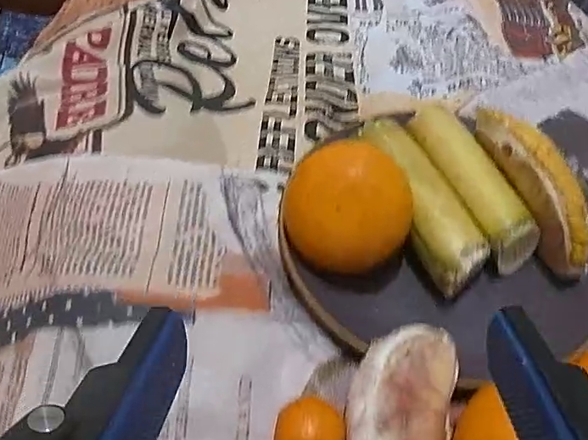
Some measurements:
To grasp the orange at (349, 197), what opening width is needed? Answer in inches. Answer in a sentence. To grasp the orange at (349, 197), the gripper must open about 2.5 in.
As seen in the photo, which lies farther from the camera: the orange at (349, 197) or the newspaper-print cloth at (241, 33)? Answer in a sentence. Of the orange at (349, 197) and the newspaper-print cloth at (241, 33), the camera is farther from the newspaper-print cloth.
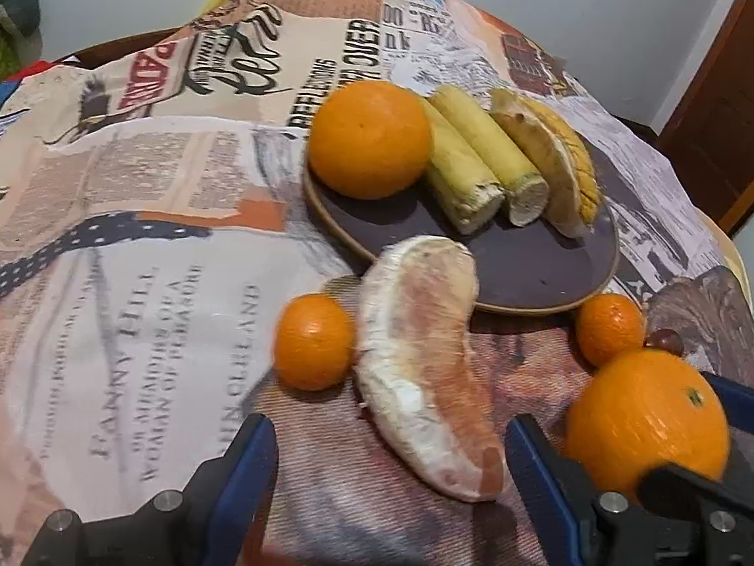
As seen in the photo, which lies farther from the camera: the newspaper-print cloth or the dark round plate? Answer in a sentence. Of the newspaper-print cloth and the dark round plate, the camera is farther from the dark round plate.
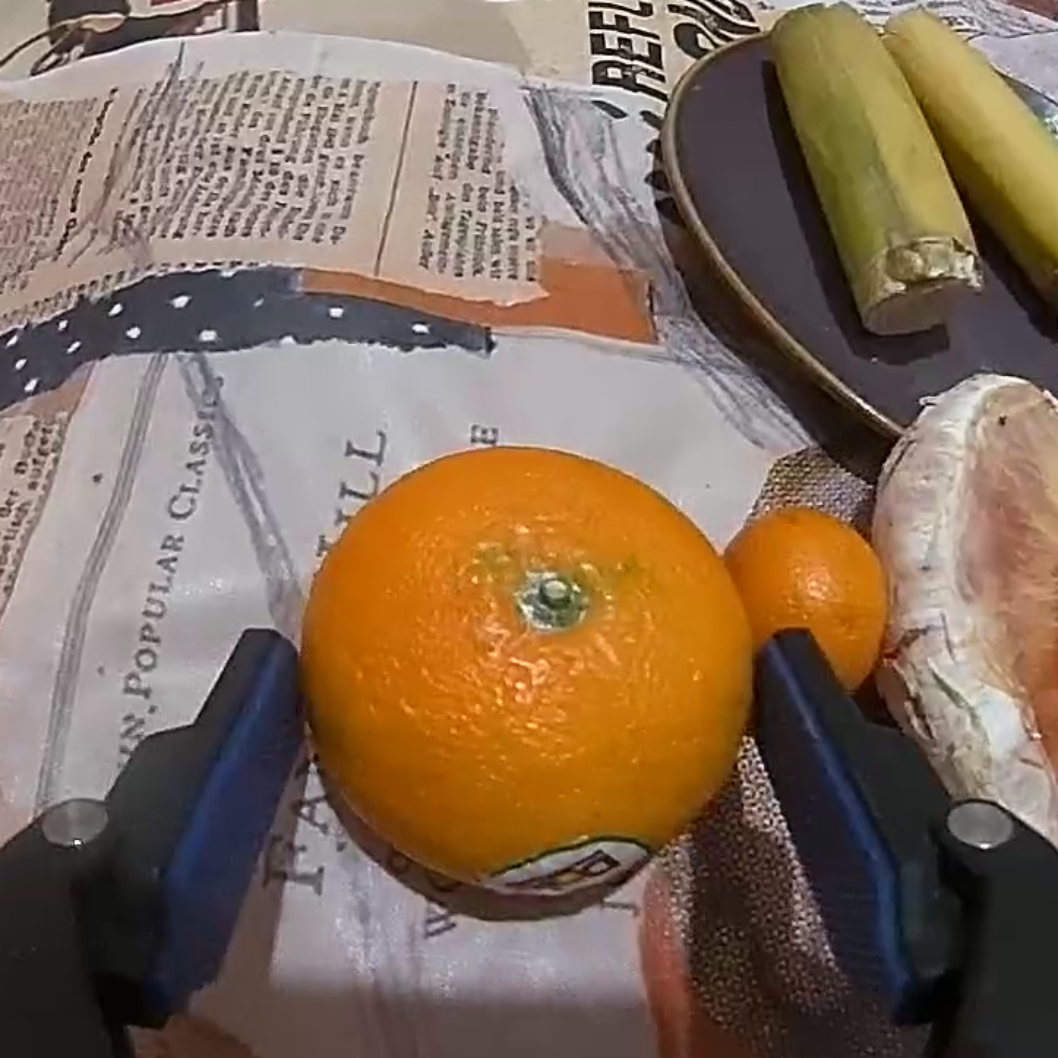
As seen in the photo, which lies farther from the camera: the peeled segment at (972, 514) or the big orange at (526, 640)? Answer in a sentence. Of the peeled segment at (972, 514) and the big orange at (526, 640), the camera is farther from the peeled segment.
